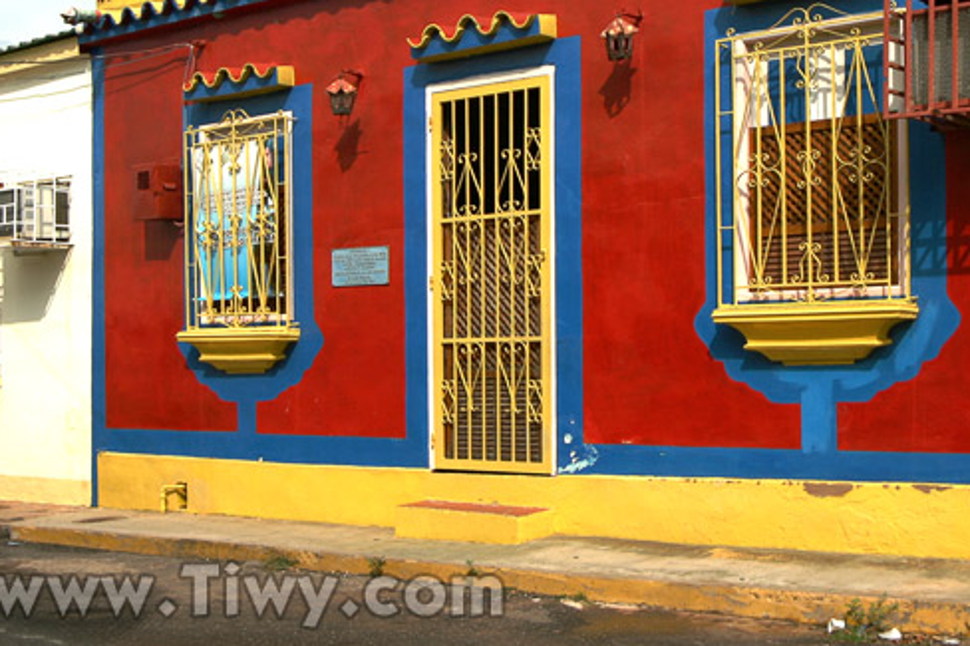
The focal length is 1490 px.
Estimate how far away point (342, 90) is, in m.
11.344
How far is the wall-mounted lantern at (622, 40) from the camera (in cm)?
964.1
